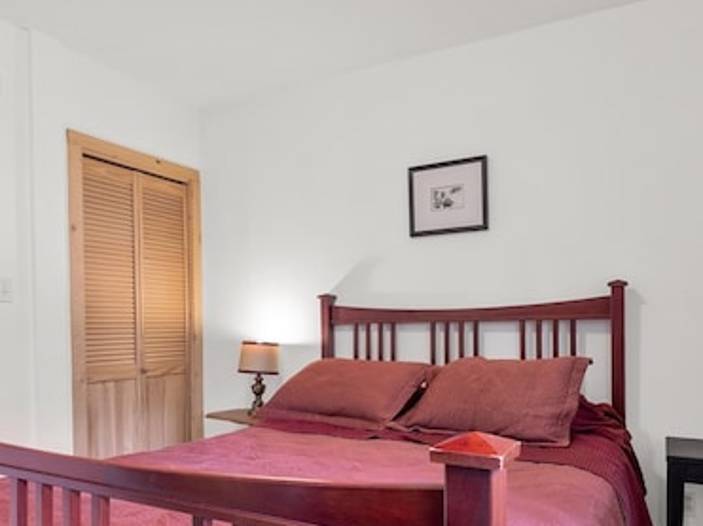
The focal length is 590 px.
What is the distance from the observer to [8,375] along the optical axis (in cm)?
274

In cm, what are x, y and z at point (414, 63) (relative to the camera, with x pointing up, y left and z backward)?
(102, -33, -313)

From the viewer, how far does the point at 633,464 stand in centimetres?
213

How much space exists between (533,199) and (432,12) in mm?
940

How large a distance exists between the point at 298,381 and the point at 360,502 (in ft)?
6.46

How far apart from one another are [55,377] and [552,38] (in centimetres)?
284

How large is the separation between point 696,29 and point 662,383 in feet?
4.81

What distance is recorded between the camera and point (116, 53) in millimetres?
3166

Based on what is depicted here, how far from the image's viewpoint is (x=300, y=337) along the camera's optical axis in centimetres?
336

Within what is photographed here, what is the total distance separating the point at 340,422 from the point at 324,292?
102 cm

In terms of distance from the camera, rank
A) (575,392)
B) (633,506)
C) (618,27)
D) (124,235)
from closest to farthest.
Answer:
(633,506)
(575,392)
(618,27)
(124,235)

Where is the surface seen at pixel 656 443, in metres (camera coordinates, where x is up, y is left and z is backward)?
(-0.76, -1.28, -2.36)

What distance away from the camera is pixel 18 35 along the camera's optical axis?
9.67 ft

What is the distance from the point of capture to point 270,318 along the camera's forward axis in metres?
3.48

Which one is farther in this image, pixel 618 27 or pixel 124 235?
pixel 124 235

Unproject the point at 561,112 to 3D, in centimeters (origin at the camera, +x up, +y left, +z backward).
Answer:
(68, -96, -271)

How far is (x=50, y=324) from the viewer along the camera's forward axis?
2.90 metres

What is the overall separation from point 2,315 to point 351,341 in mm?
1652

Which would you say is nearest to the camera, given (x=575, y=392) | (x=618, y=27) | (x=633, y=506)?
(x=633, y=506)

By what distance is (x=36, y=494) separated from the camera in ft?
3.65

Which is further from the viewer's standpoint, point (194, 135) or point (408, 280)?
point (194, 135)

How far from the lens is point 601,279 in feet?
8.34
